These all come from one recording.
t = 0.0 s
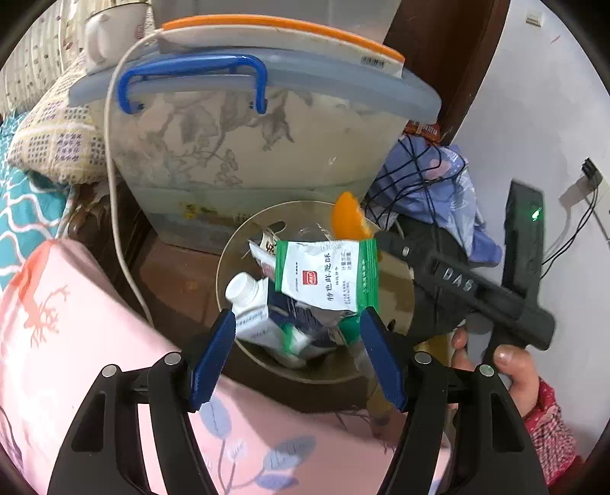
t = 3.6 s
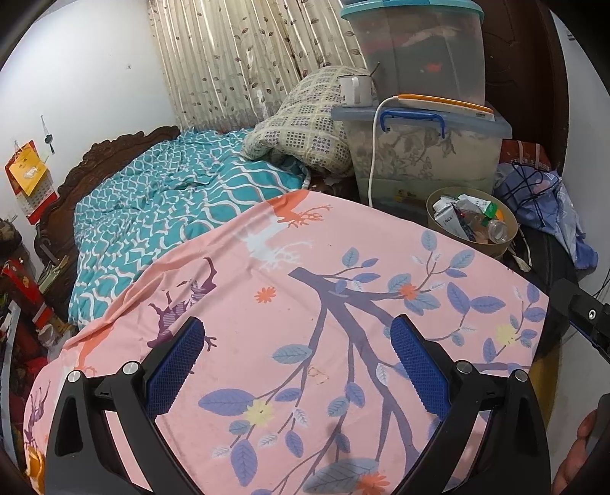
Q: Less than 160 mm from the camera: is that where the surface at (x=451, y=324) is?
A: no
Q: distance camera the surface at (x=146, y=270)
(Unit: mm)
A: 453 mm
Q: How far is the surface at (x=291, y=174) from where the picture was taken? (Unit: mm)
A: 746 mm
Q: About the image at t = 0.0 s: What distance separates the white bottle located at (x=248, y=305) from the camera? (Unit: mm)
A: 183 mm
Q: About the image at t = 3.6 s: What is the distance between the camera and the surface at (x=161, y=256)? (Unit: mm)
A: 479 mm
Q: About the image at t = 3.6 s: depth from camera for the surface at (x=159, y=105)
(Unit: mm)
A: 1655 mm
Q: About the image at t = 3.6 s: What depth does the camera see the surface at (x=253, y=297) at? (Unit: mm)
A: 342 mm
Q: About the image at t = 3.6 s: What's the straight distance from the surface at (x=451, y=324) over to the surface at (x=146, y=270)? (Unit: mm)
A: 579 mm
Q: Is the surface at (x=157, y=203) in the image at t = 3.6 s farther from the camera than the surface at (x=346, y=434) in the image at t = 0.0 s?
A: yes
